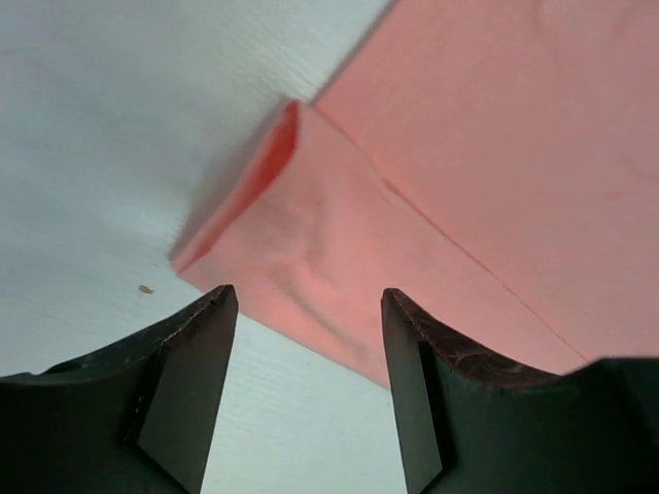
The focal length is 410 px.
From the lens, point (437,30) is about 19 centimeters away.
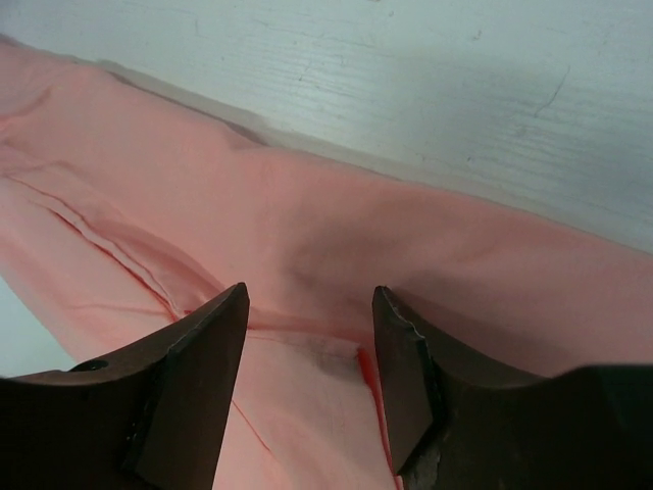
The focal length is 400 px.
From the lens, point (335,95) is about 16 centimeters away.
